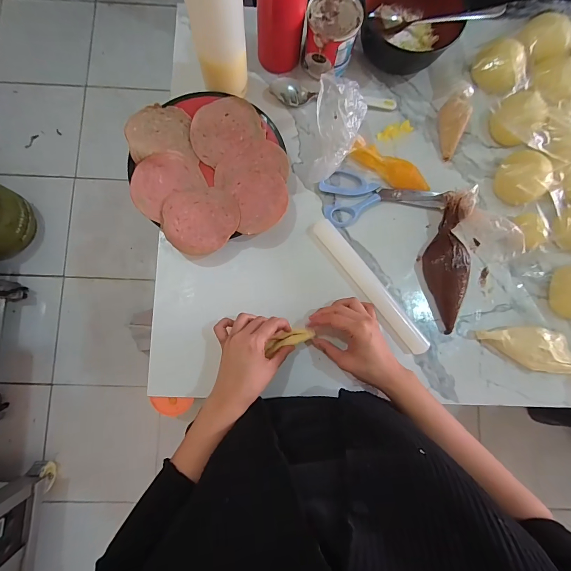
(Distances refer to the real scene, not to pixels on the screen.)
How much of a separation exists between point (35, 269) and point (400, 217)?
1.37 meters

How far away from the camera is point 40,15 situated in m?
1.38

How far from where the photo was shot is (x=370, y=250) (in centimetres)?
48.5

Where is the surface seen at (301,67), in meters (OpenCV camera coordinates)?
(0.024, -0.334, 0.509)

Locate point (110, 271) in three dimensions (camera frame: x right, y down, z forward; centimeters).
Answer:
(-71.3, -5.6, 130.6)

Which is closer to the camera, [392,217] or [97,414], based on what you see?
[392,217]

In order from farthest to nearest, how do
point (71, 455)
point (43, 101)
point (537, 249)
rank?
point (43, 101) → point (71, 455) → point (537, 249)

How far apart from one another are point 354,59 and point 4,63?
162.1cm

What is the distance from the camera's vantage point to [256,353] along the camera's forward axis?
0.38 meters

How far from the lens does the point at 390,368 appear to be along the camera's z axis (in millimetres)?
393

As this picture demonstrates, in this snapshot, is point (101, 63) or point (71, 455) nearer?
point (71, 455)

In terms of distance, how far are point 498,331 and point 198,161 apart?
0.48m

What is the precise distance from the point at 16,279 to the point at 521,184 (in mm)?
1558

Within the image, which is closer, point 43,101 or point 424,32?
point 424,32

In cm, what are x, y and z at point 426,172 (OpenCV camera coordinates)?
(21.1, -17.0, 50.7)

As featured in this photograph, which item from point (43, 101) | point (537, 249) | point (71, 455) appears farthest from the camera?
point (43, 101)

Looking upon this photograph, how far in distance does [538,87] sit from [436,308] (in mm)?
345

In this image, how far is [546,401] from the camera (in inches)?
18.55

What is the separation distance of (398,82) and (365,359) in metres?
0.43

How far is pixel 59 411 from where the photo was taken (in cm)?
120.1

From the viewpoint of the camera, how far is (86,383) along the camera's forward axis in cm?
123.5

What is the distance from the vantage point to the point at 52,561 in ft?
3.70

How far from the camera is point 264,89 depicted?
0.50m
